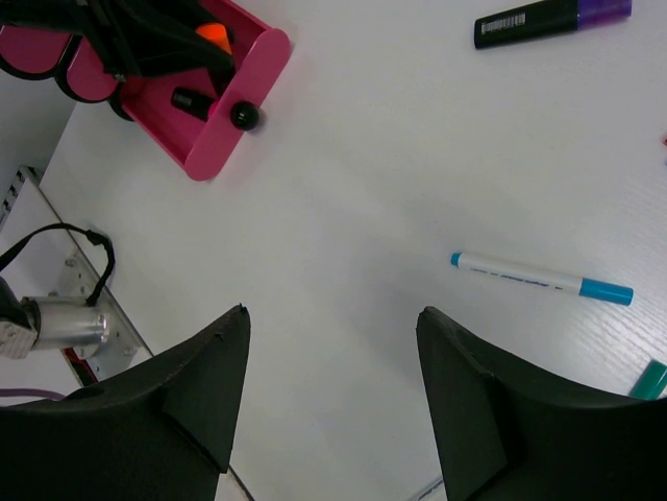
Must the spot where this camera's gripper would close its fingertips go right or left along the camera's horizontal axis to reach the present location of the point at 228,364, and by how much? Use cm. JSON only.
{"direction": "left", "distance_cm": 3.0}

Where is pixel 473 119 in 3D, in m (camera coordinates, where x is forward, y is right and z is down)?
(0.333, 0.108, -0.111)

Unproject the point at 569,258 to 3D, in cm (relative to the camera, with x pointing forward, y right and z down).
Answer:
(29.1, 16.3, 0.2)

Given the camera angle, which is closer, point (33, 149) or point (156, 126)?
point (156, 126)

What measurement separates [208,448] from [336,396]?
28.5 centimetres

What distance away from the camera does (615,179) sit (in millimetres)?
282

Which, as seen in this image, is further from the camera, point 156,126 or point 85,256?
point 85,256

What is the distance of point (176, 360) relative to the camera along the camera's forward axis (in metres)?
0.094

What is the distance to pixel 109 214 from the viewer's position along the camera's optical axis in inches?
22.05

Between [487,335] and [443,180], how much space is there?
130 mm

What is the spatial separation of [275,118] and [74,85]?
219 mm

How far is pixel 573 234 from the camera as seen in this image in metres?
0.291

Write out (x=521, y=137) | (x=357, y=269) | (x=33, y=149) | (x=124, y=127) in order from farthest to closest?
(x=33, y=149) > (x=124, y=127) > (x=357, y=269) > (x=521, y=137)

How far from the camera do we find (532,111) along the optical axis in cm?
31.2

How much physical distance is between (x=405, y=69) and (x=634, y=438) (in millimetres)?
372

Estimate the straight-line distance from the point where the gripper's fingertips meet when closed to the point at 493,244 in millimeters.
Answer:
209

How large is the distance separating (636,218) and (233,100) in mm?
364

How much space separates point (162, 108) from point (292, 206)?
0.242 m

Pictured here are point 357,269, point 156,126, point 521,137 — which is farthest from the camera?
point 156,126

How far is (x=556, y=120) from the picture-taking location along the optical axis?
30.3 centimetres

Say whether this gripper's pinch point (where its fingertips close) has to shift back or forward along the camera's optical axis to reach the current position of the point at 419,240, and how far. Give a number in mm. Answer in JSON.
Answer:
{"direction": "forward", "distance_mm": 197}

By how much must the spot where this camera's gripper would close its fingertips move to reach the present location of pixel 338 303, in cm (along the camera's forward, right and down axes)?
(23.0, 0.0, 2.2)

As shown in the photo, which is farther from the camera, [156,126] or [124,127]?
[124,127]

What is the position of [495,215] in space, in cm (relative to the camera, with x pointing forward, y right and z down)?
(31.8, 12.0, -3.1)

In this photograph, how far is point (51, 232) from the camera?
0.623 metres

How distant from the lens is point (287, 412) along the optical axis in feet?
1.296

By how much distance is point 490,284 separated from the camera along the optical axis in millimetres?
316
